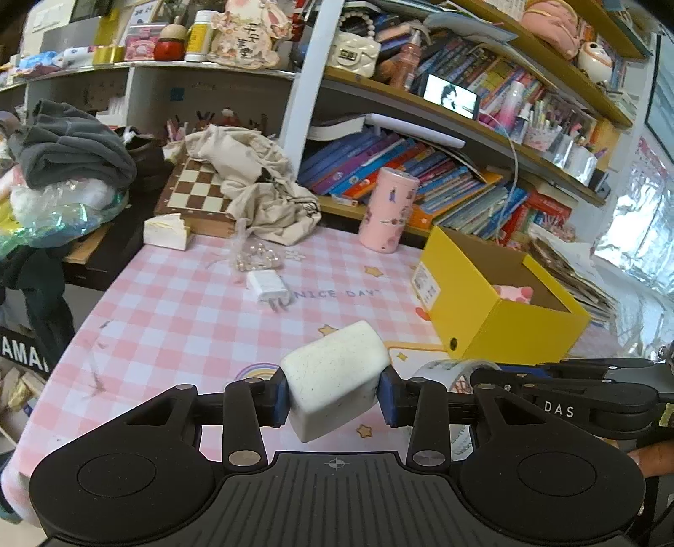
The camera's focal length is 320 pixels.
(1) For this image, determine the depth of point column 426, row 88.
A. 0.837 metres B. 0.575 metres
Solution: B
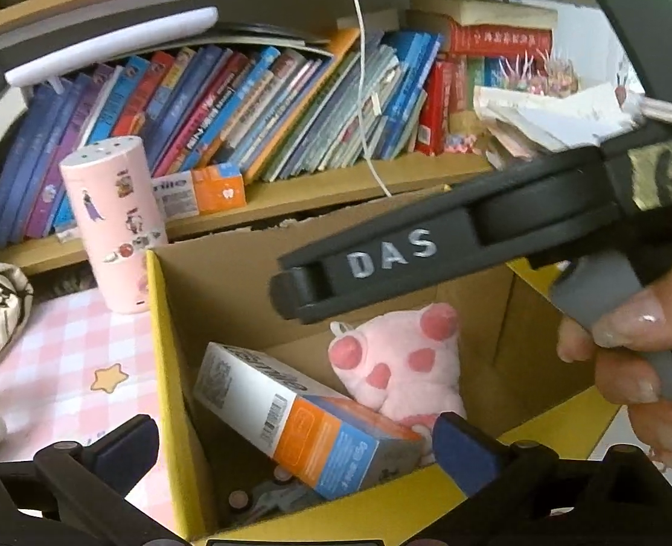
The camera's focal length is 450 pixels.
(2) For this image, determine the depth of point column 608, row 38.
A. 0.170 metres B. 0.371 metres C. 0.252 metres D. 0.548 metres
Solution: D
